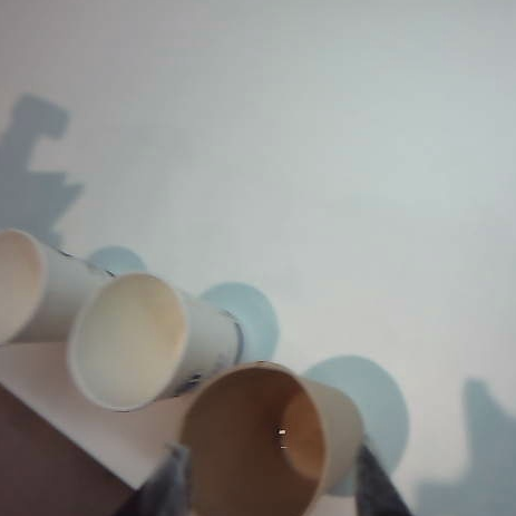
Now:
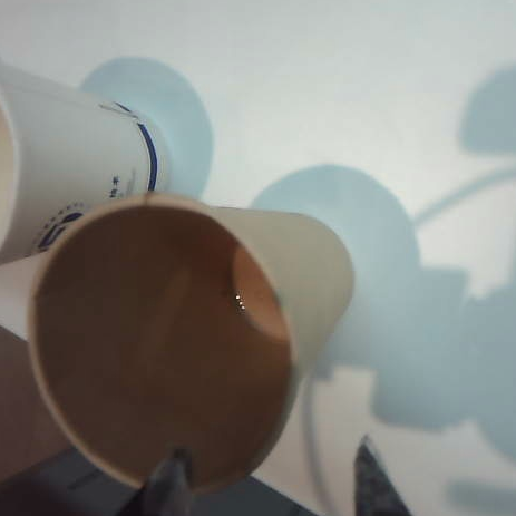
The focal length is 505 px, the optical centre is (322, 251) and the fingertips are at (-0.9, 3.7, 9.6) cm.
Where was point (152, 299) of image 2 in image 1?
[235, 430]
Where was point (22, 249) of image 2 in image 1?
[170, 393]
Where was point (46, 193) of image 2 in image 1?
[191, 360]
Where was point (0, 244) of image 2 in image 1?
[162, 388]
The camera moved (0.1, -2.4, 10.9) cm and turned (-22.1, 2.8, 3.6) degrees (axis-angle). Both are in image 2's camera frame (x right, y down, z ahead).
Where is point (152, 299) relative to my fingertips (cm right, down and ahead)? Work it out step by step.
Match in image 1: (235, 430)
Lens distortion: small
Corrected for the turn = (235, 430) rotated by (22.1, -2.8, -3.6) degrees = (220, 234)
Parallax in x = 220 - 152 = 68 px
Pixels from centre = 220 - 322 = -102 px
Depth = (focal length · move right - pixels from centre · move ahead) / parallax = (505 · 0.1 - (-102) · 10.9) / 68 = (50.5 - (-1111.8)) / 68 = 1162.3 / 68 = 17.1 cm
Right of the camera = (x - centre x) · depth / focal length = (152 - 322) · 17.1 / 505 = -5.8 cm
Down from the camera = (y - centre y) · depth / focal length = (299 - 251) · 17.1 / 505 = 1.6 cm
From the fingertips = (right, down, depth) - fingertips = (-5.8, 1.6, 17.1) - (-0.9, 3.7, 9.6) = (-4.9, -2.1, 7.5) cm
Would the fingertips close on that exact spot? no
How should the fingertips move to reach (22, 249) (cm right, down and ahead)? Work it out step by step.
Match in image 1: (170, 393)
Lens distortion: small
Corrected for the turn = (170, 393) rotated by (22.1, -2.8, -3.6) degrees = (151, 205)
Parallax in x = 151 - 22 = 129 px
Pixels from centre = 151 - 322 = -171 px
Depth = (focal length · move right - pixels from centre · move ahead) / parallax = (505 · 0.1 - (-171) · 10.9) / 129 = (50.5 - (-1863.9)) / 129 = 1914.4 / 129 = 14.8 cm
Right of the camera = (x - centre x) · depth / focal length = (22 - 322) · 14.8 / 505 = -8.8 cm
Down from the camera = (y - centre y) · depth / focal length = (249 - 251) · 14.8 / 505 = -0.1 cm
From the fingertips = (right, down, depth) - fingertips = (-8.8, -0.1, 14.8) - (-0.9, 3.7, 9.6) = (-7.9, -3.8, 5.2) cm
Would the fingertips close on that exact spot? no
